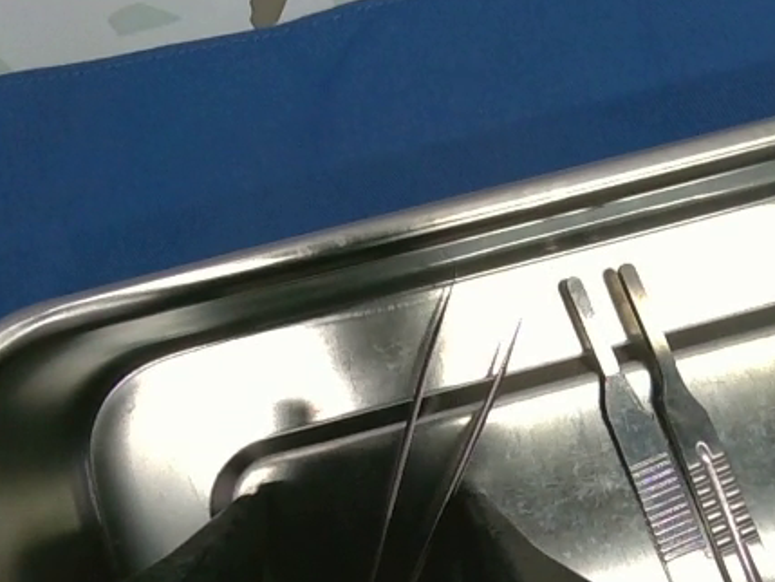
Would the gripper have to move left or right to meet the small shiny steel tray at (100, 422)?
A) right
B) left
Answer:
B
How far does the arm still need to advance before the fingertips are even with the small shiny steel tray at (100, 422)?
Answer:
1.7 centimetres
